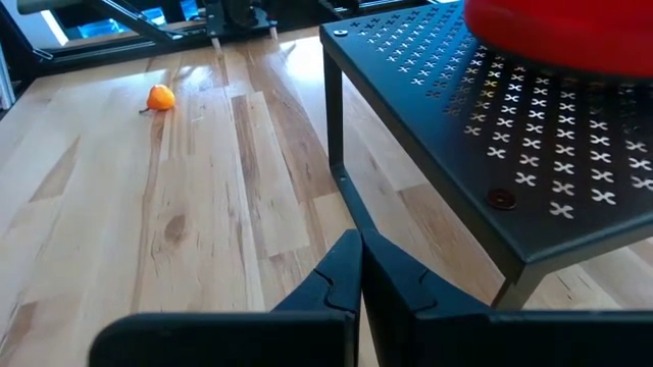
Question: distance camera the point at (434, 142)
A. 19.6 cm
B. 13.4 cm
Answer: B. 13.4 cm

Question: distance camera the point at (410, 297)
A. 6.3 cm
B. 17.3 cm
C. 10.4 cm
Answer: A. 6.3 cm

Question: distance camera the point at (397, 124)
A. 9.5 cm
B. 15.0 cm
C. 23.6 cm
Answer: B. 15.0 cm

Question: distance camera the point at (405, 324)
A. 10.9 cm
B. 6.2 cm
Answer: B. 6.2 cm

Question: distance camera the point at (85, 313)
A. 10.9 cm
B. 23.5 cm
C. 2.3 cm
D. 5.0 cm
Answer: B. 23.5 cm

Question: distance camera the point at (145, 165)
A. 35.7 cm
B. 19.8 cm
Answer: A. 35.7 cm

